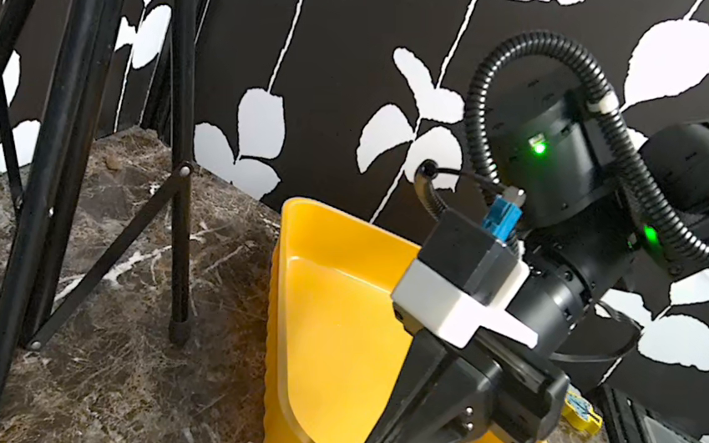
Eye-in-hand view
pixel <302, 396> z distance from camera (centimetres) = 48
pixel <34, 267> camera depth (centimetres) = 27
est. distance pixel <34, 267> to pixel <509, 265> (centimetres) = 23
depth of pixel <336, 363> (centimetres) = 54
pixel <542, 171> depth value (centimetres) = 29
